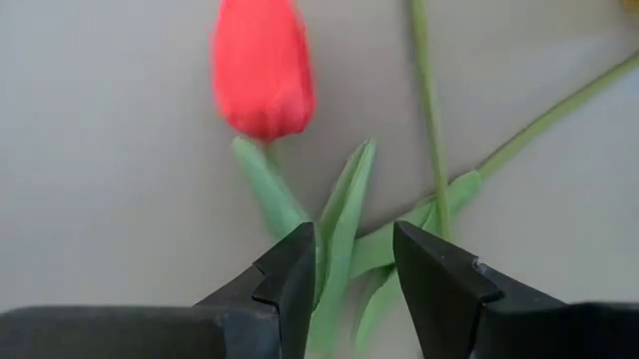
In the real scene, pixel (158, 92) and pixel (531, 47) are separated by 15.8 cm, point to point.
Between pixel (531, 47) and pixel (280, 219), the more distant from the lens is pixel (531, 47).
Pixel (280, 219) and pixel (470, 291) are 7.6 cm apart.
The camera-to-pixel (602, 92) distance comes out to 15.9 cm.
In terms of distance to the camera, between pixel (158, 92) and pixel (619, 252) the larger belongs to pixel (619, 252).
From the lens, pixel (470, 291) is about 6.1 cm away.
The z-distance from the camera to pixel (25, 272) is 11.9 cm.
